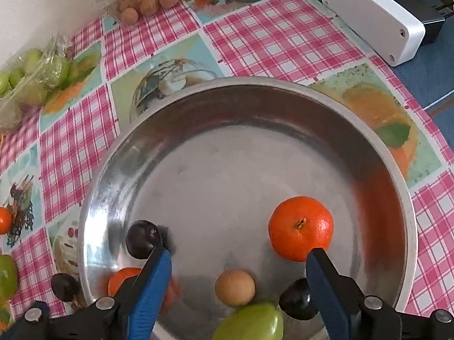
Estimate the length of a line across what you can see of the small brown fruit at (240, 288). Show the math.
Physical size ~ 2.7 cm
Edges: (214, 288), (256, 288)
Size in the image = 256 - 214 = 42 px
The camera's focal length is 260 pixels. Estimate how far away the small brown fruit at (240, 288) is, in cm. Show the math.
Distance from the camera = focal length * physical size / size in the image = 260 * 2.7 / 42 = 16.7 cm
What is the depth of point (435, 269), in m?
0.139
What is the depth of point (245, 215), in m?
0.183
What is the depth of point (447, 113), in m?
0.168
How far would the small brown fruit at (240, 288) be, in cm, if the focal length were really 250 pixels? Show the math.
Distance from the camera = focal length * physical size / size in the image = 250 * 2.7 / 42 = 16.1 cm
